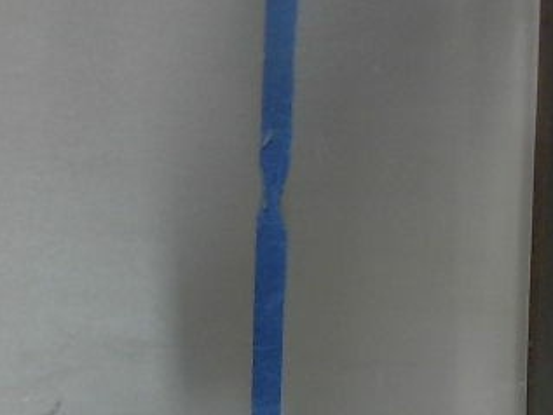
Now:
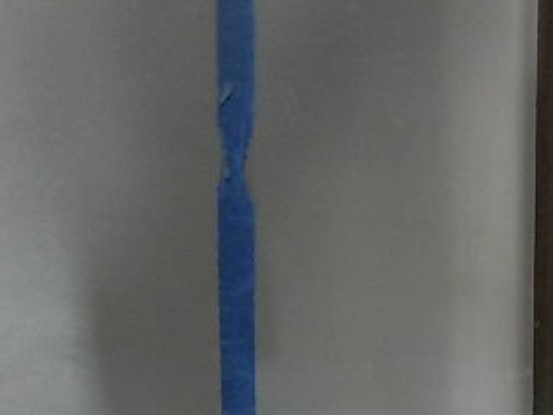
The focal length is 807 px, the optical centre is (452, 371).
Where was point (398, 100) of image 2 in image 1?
[413, 147]
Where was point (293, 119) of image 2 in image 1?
[323, 161]
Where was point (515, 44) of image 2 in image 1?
[515, 101]
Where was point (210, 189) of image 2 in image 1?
[250, 218]
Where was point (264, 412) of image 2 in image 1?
[288, 409]
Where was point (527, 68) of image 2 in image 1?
[526, 122]
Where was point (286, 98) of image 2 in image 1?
[318, 144]
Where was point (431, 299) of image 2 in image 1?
[437, 317]
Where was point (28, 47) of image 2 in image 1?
[108, 99]
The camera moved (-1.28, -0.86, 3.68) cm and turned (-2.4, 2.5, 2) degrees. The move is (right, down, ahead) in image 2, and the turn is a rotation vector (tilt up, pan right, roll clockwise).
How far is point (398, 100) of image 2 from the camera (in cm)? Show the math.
Same point in image 1: (413, 147)
Lens distortion: small
Corrected for the turn = (413, 147) rotated by (2.4, -2.5, -2) degrees = (368, 111)
Disparity in x = 368 - 398 = -30 px
Pixels from centre = 368 - 452 = -84 px
Depth = (focal length * move right - pixels from centre * move ahead) / disparity = (807 * (-1.28) - (-84) * 3.68) / (-30) = (-1032.96 - (-309.12)) / (-30) = -723.84 / (-30) = 24.1 cm
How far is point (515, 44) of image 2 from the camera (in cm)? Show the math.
Same point in image 1: (515, 101)
Lens distortion: small
Corrected for the turn = (515, 101) rotated by (2.4, -2.5, -2) degrees = (470, 62)
Disparity in x = 470 - 515 = -45 px
Pixels from centre = 470 - 452 = 18 px
Depth = (focal length * move right - pixels from centre * move ahead) / disparity = (807 * (-1.28) - 18 * 3.68) / (-45) = (-1032.96 - 66.24) / (-45) = -1099.2 / (-45) = 24.4 cm
